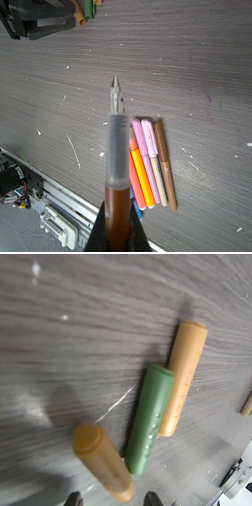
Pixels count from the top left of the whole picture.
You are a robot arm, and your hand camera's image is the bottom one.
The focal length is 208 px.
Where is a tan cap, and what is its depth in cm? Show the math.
Position in the image: (183, 377)
Endpoints: (163, 436), (195, 320)
Size in pixels = sqrt((195 - 163)^2 + (436 - 320)^2) = 120 px
Actual size: about 5.7 cm
Distance from the camera = focal length * actual size / size in pixels = 208 * 5.7 / 120 = 9.9 cm
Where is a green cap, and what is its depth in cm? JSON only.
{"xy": [149, 418], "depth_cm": 9.4}
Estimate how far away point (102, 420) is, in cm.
9.0
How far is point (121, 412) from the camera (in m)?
0.10
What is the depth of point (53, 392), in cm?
6.6
